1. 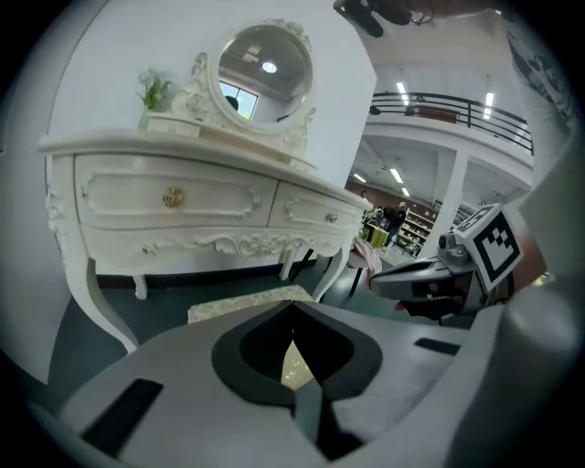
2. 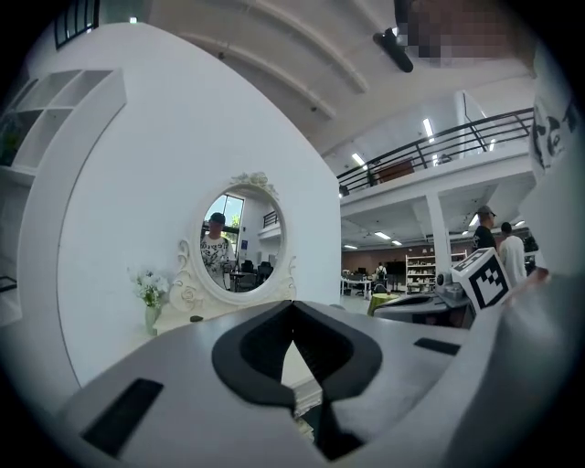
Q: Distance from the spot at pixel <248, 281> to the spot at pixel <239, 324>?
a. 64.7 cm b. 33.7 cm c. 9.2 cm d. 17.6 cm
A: a.
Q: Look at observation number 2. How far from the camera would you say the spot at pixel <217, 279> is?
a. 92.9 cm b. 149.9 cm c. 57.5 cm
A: c.
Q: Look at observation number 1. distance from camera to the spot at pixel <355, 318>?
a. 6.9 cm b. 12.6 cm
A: a.
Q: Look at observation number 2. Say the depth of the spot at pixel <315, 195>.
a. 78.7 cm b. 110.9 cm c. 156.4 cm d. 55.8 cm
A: b.
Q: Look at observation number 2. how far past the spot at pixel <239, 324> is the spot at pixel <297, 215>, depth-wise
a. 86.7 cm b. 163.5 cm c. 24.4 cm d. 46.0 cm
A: a.
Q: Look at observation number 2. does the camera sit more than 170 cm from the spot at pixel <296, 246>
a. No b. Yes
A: a.
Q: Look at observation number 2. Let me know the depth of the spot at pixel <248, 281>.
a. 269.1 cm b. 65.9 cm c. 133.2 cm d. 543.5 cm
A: b.
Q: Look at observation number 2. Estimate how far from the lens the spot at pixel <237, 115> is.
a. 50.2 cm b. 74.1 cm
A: b.
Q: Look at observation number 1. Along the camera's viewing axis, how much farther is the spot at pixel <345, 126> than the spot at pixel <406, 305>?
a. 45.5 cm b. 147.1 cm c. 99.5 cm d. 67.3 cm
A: d.
